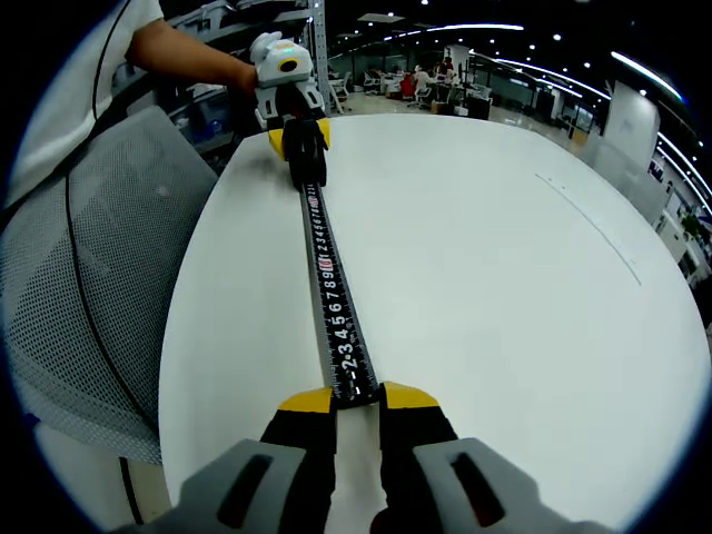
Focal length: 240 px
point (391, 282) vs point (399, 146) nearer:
point (391, 282)
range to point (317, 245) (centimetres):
19
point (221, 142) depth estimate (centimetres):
82
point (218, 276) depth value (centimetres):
19
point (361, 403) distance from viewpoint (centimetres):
11
